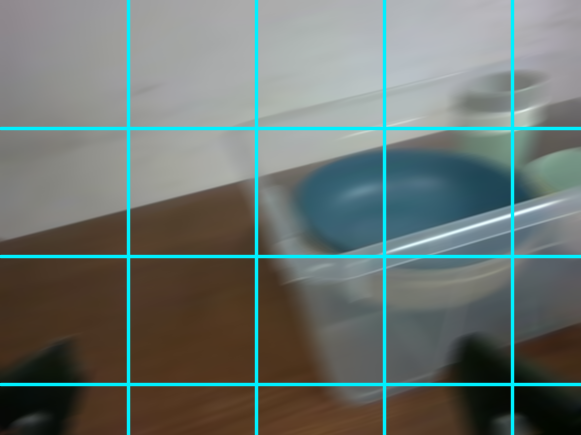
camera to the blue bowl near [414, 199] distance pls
~421 millimetres
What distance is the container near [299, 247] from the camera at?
~203 millimetres
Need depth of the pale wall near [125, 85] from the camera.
~528 millimetres
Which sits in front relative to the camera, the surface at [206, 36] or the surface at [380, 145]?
the surface at [380, 145]
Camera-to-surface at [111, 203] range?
~595 millimetres
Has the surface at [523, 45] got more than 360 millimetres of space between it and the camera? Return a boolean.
true
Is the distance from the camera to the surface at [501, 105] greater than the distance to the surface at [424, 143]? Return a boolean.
false
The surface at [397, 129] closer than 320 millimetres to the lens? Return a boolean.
false
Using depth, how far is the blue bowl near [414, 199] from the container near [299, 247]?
~254 millimetres
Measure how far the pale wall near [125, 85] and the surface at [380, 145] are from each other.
~353 millimetres
